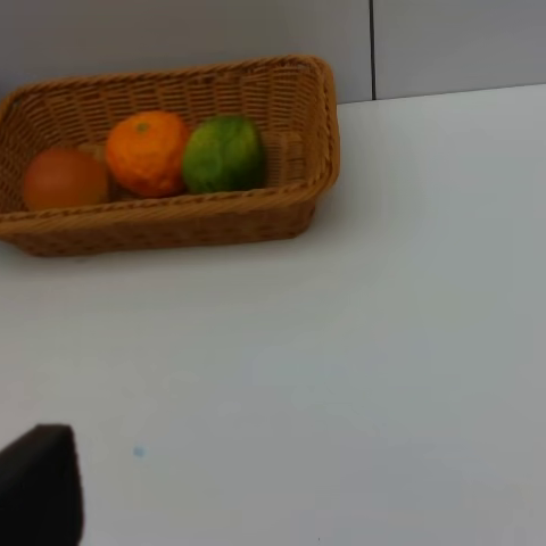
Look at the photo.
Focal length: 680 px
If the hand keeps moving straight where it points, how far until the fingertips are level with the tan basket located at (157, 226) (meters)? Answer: 0.389 meters ahead.
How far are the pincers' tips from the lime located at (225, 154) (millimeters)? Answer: The lime located at (225, 154) is 424 millimeters away.
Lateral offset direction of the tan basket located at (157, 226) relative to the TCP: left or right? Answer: Confirmed: left.
